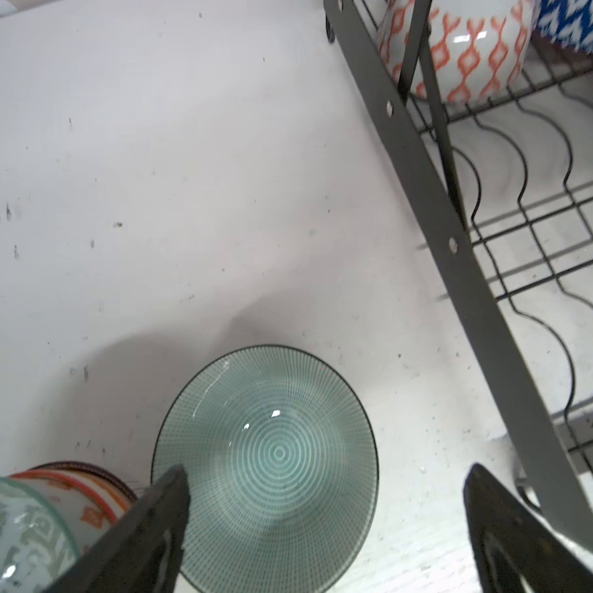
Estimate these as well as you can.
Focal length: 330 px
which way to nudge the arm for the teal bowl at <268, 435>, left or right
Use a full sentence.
From the hand's current position, the teal bowl at <268, 435> is to the left.
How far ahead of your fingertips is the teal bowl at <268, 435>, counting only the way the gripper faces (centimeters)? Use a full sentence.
The forward offset of the teal bowl at <268, 435> from the gripper's fingertips along the gripper's axis is 9.0cm.
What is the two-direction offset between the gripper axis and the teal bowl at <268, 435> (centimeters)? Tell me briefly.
You'd move 3.6cm to the left and 8.8cm down.
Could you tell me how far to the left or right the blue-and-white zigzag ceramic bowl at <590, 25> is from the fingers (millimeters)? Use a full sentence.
The lateral move that lines the hand up with the blue-and-white zigzag ceramic bowl at <590, 25> is 195mm to the right.
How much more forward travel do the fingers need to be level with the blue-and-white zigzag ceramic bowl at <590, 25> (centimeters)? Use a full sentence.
Counting only the direction the gripper points, the blue-and-white zigzag ceramic bowl at <590, 25> is ahead of the jaw tips by 23.4cm.
